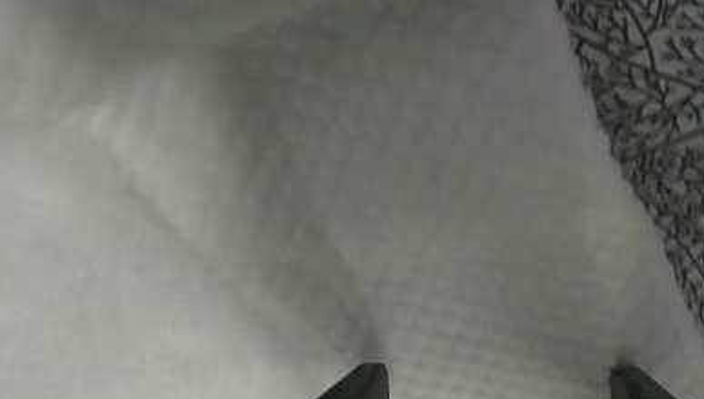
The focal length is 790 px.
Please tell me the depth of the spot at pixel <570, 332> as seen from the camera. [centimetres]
It's about 14.1 centimetres away.
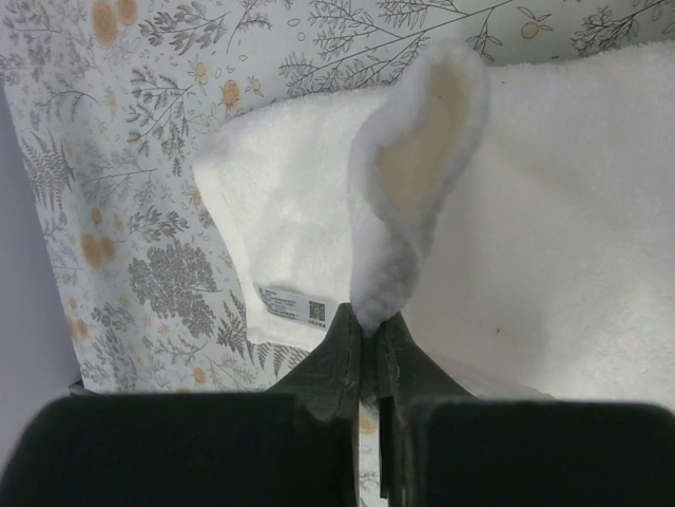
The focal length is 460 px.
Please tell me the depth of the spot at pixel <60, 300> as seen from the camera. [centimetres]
It's about 72.4 centimetres away.
